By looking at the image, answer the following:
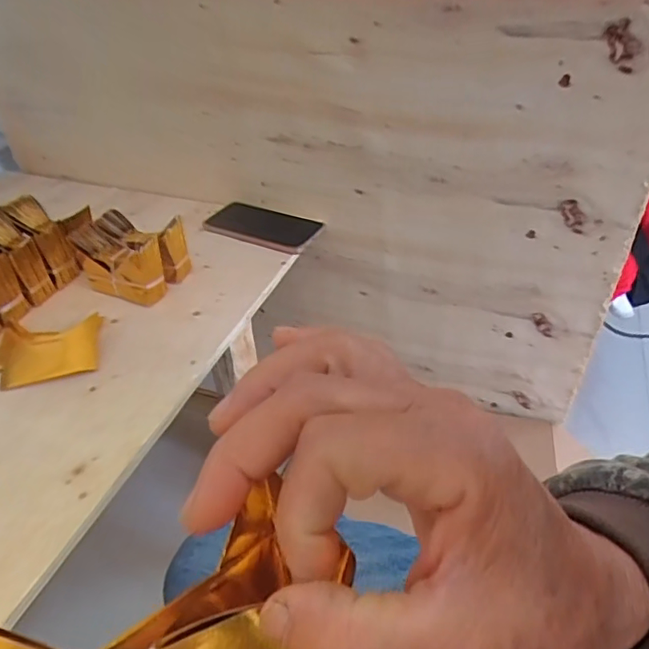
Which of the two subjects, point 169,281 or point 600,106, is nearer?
point 600,106

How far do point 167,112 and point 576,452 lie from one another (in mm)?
829

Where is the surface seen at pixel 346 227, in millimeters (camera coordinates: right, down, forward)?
(32, -141, 770)

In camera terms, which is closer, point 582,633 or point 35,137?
point 582,633

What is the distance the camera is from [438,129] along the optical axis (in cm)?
60.0

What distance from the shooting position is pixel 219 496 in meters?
0.145

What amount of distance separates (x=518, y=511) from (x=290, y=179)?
668mm

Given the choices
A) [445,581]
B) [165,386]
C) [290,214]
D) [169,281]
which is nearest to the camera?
[445,581]

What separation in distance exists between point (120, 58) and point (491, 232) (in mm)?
522

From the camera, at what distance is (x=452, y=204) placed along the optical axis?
27.03 inches

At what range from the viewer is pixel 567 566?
0.142m

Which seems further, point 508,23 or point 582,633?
point 508,23

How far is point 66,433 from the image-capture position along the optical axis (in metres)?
0.492

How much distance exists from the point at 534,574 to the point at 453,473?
0.035 meters

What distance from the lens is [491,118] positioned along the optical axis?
57.8 cm

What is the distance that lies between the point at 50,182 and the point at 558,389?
0.920 m

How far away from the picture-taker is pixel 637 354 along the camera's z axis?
105.8 centimetres

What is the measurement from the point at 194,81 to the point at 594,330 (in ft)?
2.080

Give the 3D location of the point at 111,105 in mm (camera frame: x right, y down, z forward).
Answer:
(-296, -305, 748)

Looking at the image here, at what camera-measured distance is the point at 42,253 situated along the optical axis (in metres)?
0.627

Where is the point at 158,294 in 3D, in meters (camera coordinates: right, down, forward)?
(-0.198, -0.036, 0.645)

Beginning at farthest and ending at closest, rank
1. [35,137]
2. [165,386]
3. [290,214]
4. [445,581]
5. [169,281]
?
[35,137] > [290,214] > [169,281] > [165,386] > [445,581]

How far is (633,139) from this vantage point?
1.782 feet
